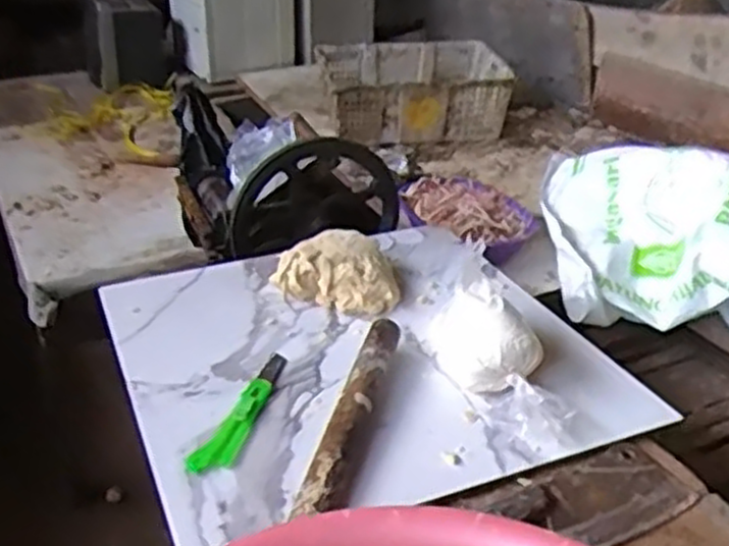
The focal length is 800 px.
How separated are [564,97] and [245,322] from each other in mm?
1833

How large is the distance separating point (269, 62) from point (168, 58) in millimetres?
354

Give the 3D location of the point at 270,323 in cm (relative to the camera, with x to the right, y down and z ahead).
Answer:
(-11.1, 6.0, 93.6)

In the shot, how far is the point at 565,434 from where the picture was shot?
75.4cm

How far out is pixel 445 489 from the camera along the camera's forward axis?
70.2 cm

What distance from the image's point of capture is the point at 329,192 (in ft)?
3.744

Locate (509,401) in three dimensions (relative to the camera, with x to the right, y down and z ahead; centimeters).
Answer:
(14.3, 12.7, 79.1)

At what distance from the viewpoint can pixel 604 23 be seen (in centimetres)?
209.8

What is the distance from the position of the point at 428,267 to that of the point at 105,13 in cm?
165.7

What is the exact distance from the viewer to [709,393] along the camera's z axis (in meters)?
1.446

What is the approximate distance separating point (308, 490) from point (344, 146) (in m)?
0.601

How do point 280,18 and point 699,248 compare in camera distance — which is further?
point 280,18

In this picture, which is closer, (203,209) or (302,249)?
(302,249)

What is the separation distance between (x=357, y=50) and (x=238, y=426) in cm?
167.9

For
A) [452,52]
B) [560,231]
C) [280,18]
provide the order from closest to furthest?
1. [560,231]
2. [452,52]
3. [280,18]

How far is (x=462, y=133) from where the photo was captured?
202.3cm

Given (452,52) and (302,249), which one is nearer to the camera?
(302,249)

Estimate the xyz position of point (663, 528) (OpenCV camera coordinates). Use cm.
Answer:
(25.2, 21.6, 68.2)

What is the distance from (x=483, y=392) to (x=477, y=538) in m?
0.294

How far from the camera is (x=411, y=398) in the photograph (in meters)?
0.810

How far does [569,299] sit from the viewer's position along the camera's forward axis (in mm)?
1339

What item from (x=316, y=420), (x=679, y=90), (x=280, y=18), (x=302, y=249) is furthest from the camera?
(x=280, y=18)

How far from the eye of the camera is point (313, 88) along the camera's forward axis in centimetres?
223.0
